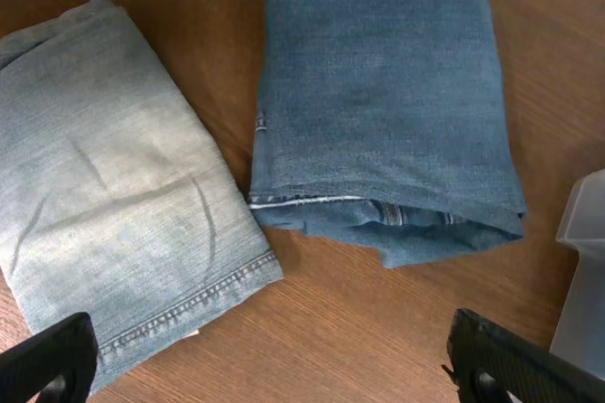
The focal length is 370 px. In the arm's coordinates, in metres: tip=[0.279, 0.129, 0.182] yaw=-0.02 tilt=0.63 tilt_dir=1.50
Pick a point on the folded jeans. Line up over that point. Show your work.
Folded jeans: pixel (381, 112)
Going straight down, the gripper lands at: (264, 289)
Offset right in the picture ≈ 0.078 m
Offset up in the picture ≈ 0.122 m
Picture right, in the arm's axes = (cos(yaw), sin(yaw)) = (cos(-0.02), sin(-0.02)) = (1.000, -0.020)
Picture up, in the arm's axes = (-sin(yaw), cos(yaw)) = (0.020, 1.000)
Move = offset right × picture right + offset up × picture up = 0.078 × (1.000, -0.020) + 0.122 × (0.020, 1.000) = (0.080, 0.120) m
Goal = tip + move = (0.279, 0.129) + (0.080, 0.120) = (0.359, 0.249) m
Length of the move = √(0.080² + 0.120²) = 0.144 m
Lined up to begin with (within 0.02 m)? 0.144 ≥ 0.02, so no
